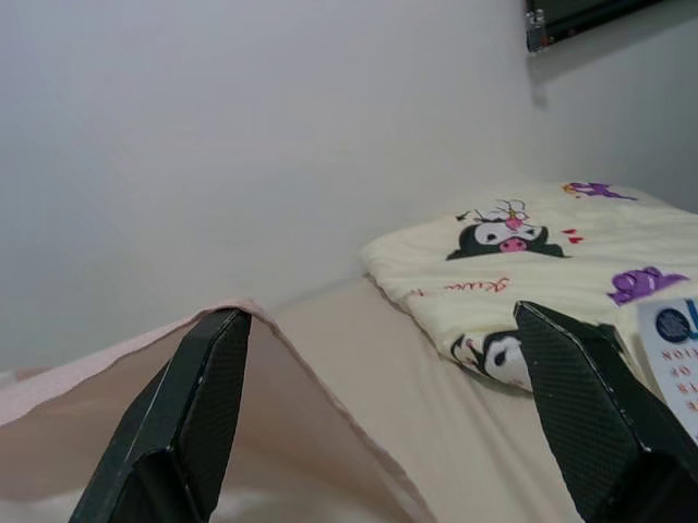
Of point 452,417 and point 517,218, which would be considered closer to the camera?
point 452,417

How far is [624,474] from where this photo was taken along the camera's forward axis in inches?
2.66

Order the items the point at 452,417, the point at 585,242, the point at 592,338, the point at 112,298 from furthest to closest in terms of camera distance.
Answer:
the point at 112,298
the point at 585,242
the point at 452,417
the point at 592,338

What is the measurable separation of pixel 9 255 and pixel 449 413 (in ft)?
2.772

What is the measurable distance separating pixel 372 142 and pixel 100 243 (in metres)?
0.574

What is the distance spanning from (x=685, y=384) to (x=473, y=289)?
325 mm

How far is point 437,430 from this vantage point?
1.763 ft

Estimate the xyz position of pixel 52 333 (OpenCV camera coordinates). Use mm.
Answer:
(-603, 155, 881)

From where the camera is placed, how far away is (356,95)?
861 millimetres

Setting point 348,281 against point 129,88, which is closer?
point 129,88

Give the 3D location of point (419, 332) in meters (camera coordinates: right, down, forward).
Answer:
(0.118, 0.126, 0.733)

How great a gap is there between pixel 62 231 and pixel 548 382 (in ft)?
3.105

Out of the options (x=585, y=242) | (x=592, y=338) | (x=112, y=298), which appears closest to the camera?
(x=592, y=338)

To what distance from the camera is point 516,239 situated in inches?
31.52

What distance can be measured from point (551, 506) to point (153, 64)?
893mm

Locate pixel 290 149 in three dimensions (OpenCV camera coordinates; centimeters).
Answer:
(-11.6, -21.4, 86.8)

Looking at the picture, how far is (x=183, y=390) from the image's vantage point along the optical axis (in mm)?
75

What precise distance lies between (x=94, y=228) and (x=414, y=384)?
0.668 m

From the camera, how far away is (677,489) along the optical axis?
0.208 ft

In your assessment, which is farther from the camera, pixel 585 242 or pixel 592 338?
pixel 585 242

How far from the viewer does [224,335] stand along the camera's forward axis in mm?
91

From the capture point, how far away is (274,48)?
0.817m

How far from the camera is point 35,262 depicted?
2.739 feet
